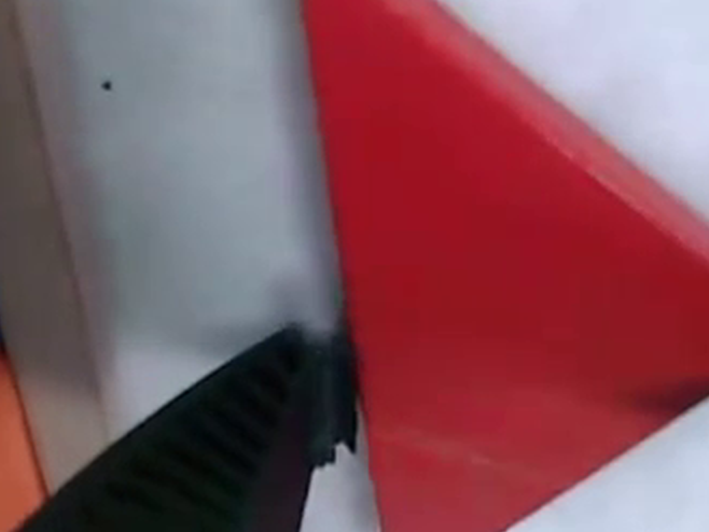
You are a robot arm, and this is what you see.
Measured from the camera, the red triangle at (501, 270) is 11 cm away.
From the viewpoint of this photo, the spot at (638, 414) is 12 cm away.
The picture puts the spot at (563, 156) at a depth of 10 cm.
Along the camera's viewing axis, the spot at (298, 434) is 11 cm out.
